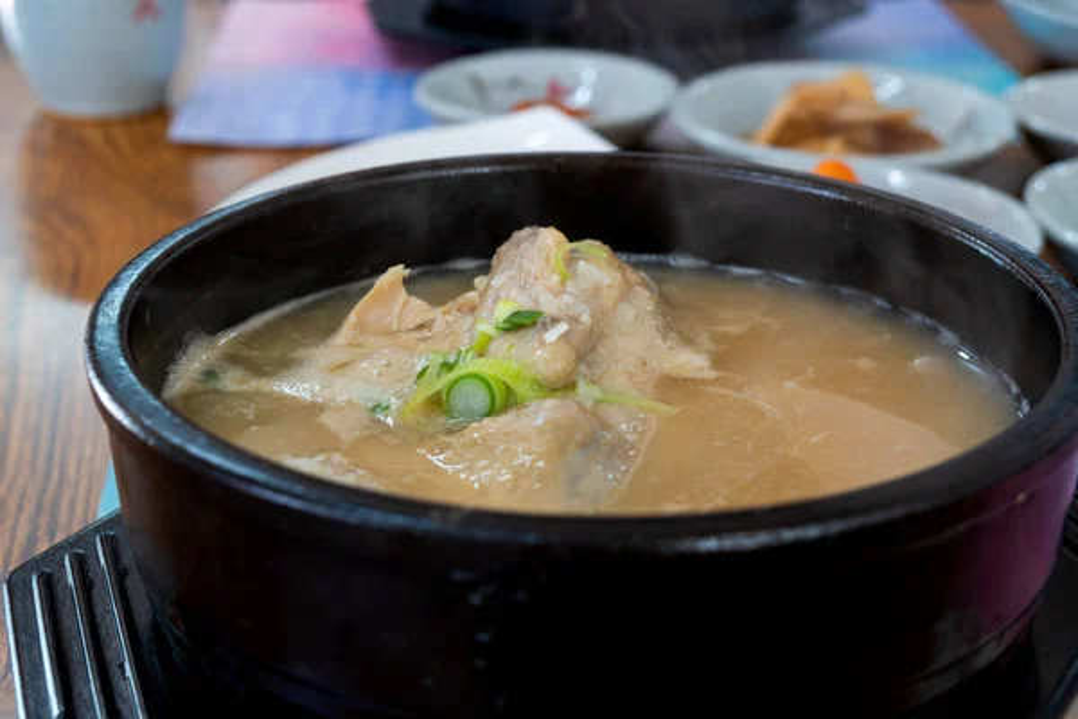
[request] Work out how far the fried food side dish at (843, 121) is from the camera's viewpoint. Tell me briefly.
[reply] Measured from the camera, the fried food side dish at (843, 121) is 57 centimetres away.
[request] How much distance separates the camera from the sliced green onion at (489, 369)? Tell me briefly.
[reply] Measured from the camera, the sliced green onion at (489, 369) is 32 centimetres away.
[request] What is the distance between the camera and the chicken piece at (570, 306)? Tell me briefly.
[reply] Measured from the camera, the chicken piece at (570, 306) is 34 centimetres away.
